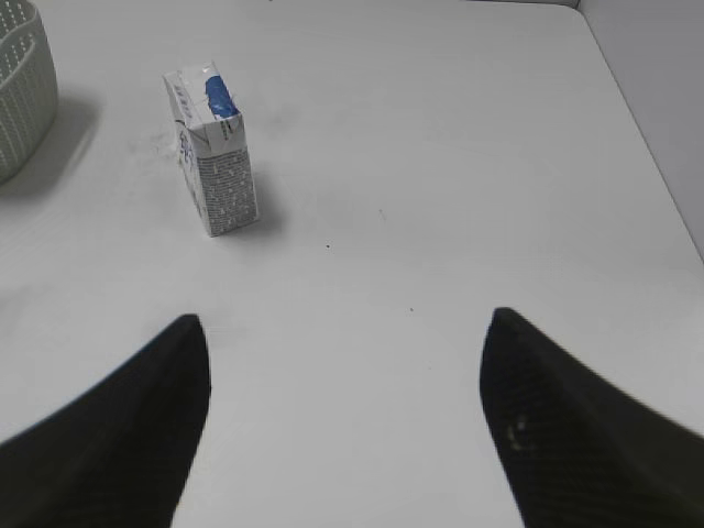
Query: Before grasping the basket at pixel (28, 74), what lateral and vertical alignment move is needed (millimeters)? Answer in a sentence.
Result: To face the basket at pixel (28, 74) head-on, the hand should translate 230 millimetres left and 21 millimetres up.
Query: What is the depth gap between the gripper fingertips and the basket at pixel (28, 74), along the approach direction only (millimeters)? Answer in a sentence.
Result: The approach-axis offset between the TCP and the basket at pixel (28, 74) is 323 millimetres.
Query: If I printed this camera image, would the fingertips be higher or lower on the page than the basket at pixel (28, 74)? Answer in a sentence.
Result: In the camera image, the fingertips appear lower than the basket at pixel (28, 74).
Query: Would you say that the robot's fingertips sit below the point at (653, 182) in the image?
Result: Yes.
